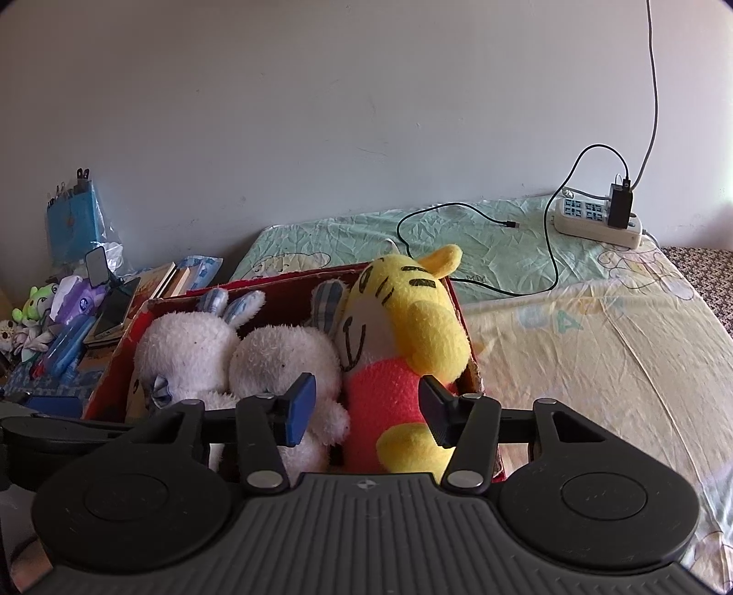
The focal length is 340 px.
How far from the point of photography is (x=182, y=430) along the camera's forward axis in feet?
0.226

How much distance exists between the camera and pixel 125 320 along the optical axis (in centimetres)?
46.7

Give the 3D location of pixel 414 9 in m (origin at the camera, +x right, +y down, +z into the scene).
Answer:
(0.079, -0.489, 0.428)

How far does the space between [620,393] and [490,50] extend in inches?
22.50

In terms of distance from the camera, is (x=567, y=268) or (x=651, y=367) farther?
(x=567, y=268)

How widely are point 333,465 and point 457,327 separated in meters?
0.103

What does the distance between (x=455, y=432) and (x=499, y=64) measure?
63.2 centimetres

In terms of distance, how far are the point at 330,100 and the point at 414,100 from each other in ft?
0.492

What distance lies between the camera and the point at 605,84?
45.9 centimetres

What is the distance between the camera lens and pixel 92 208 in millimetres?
605

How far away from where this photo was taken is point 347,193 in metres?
0.651

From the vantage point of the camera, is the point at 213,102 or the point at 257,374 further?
the point at 213,102

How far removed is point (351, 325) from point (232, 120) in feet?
1.814

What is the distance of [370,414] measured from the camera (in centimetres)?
17.4

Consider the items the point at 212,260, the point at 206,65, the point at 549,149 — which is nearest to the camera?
the point at 206,65

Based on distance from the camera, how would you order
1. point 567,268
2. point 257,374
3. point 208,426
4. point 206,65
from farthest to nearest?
point 206,65 > point 567,268 > point 257,374 > point 208,426

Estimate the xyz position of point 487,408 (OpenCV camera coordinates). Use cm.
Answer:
(3.3, 3.1, 8.6)

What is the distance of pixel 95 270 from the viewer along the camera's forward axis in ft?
1.901

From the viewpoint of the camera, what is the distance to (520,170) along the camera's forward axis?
23.61 inches

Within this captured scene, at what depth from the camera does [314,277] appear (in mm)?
280

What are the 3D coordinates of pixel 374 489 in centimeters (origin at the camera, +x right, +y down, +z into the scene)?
(0.1, 3.5, 5.4)

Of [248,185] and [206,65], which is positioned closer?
[206,65]

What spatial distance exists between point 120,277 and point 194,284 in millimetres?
276
